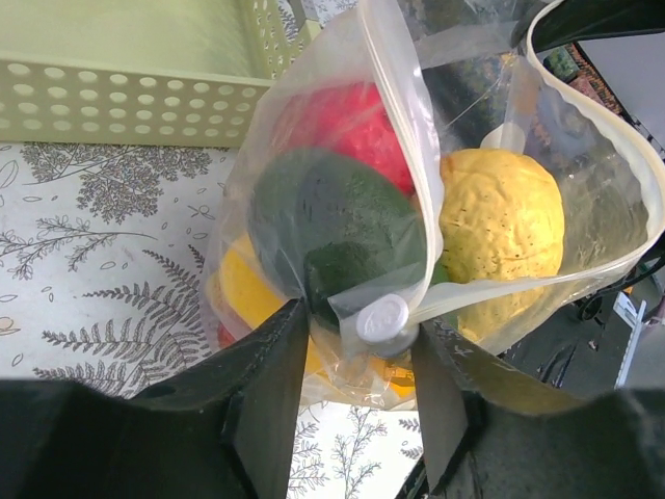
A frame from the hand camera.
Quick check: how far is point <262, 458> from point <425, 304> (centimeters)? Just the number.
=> 6.2
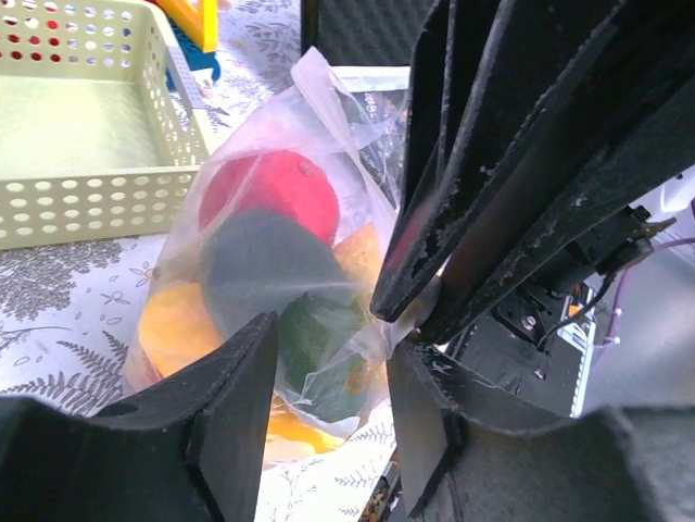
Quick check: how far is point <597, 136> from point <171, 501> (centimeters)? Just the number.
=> 8.8
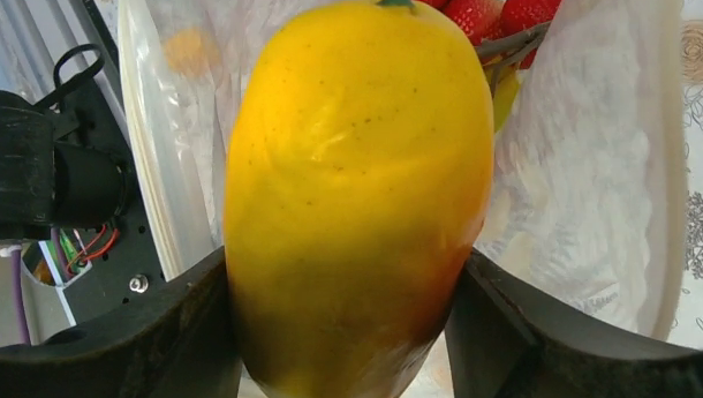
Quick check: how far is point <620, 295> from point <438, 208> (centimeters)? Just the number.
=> 25.7
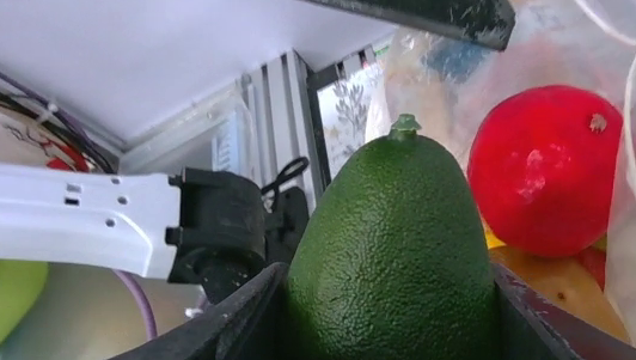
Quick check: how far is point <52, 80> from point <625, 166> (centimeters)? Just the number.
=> 67.1
